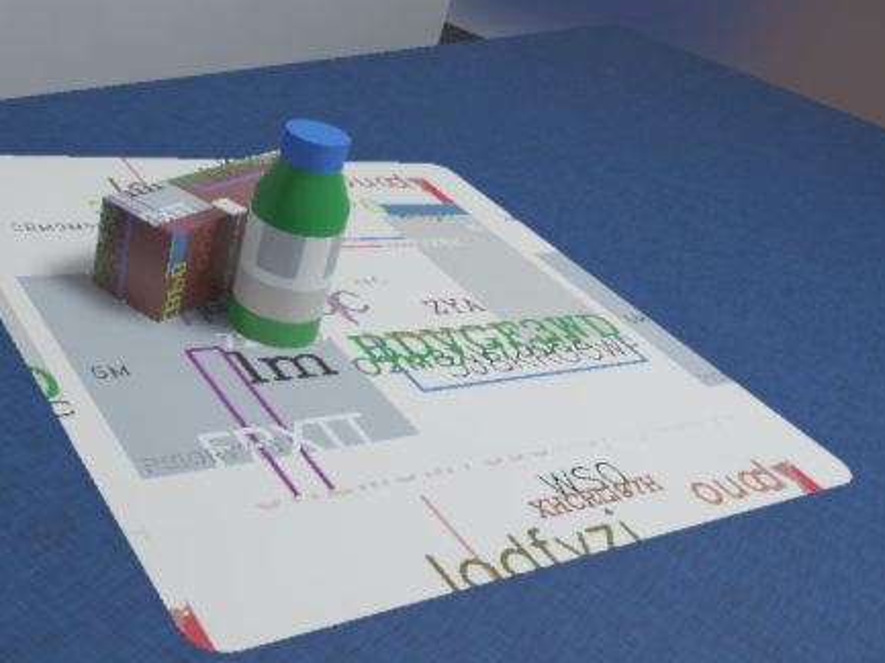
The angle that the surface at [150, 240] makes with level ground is 90 deg.
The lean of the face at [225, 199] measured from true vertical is 90 deg.
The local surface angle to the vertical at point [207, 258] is 0 deg.
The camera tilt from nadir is 64 deg.
